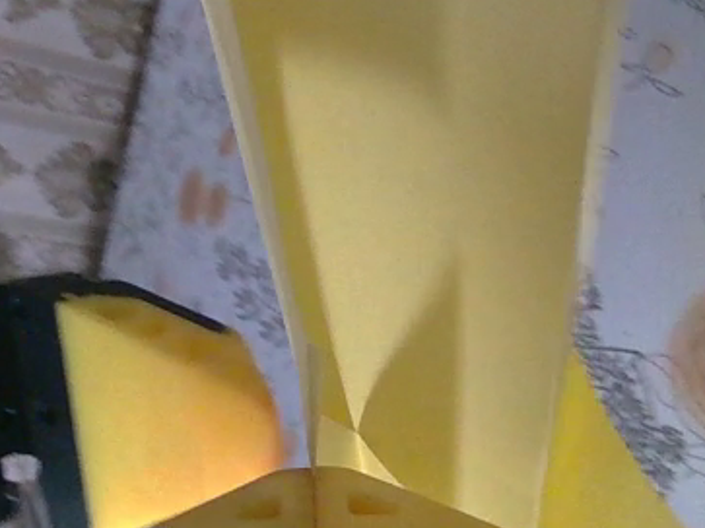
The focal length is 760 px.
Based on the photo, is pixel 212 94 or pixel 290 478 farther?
pixel 212 94

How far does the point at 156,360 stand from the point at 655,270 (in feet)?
0.45

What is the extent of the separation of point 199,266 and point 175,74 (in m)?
0.16

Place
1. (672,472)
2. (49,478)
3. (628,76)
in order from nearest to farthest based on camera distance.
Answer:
(49,478), (672,472), (628,76)

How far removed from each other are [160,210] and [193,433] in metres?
0.39

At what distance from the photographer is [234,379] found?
15.5cm

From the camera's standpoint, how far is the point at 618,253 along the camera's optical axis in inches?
8.82

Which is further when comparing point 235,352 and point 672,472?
point 672,472

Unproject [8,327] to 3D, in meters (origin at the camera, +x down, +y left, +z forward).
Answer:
(0.015, 0.084, 0.180)

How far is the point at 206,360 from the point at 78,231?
1.791 ft

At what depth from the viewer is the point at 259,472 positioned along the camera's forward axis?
0.15 metres

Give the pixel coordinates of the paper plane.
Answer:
(436, 142)

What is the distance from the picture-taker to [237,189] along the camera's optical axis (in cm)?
42.9

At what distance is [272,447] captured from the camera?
0.15m

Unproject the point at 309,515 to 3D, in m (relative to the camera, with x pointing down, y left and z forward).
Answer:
(0.025, 0.004, 0.078)

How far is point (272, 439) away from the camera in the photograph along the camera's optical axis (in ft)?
0.49

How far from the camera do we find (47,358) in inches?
6.91

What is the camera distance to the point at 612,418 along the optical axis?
0.22 m
